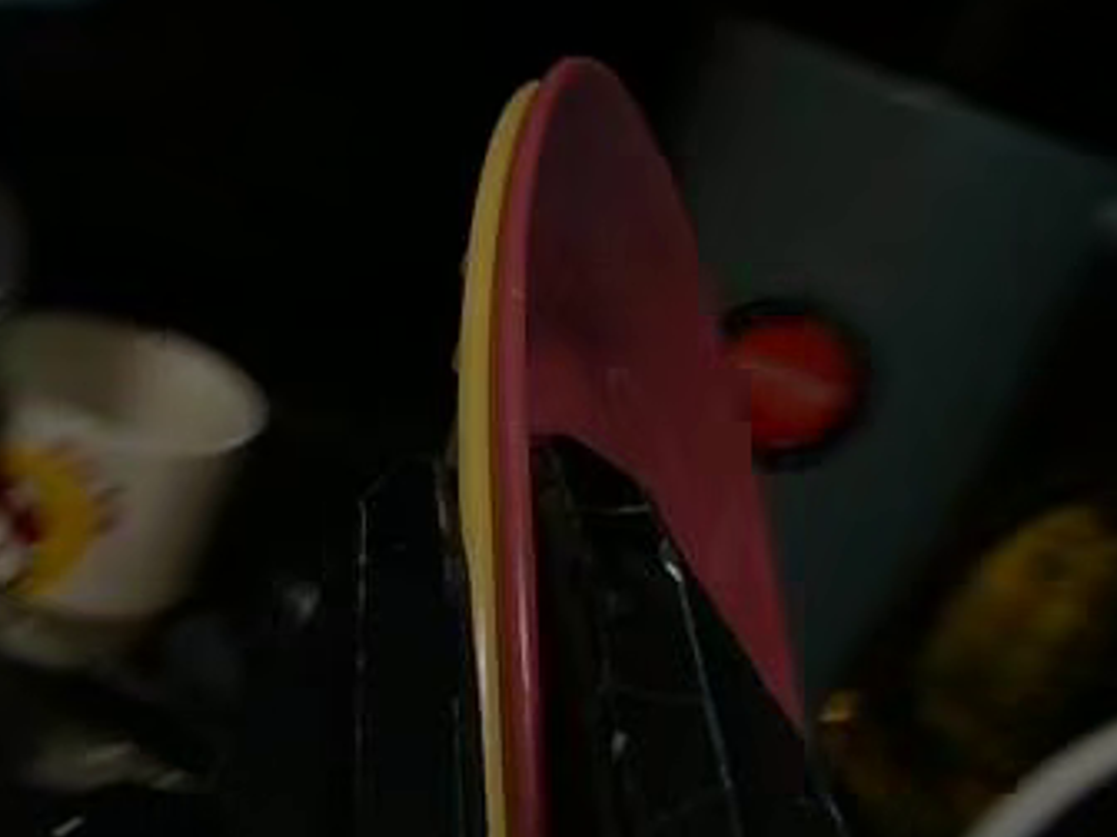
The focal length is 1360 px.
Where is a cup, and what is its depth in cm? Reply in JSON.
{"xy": [108, 440], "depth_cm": 35.5}
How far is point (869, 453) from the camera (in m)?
0.354
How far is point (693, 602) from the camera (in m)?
0.081
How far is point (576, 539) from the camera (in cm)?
8.6
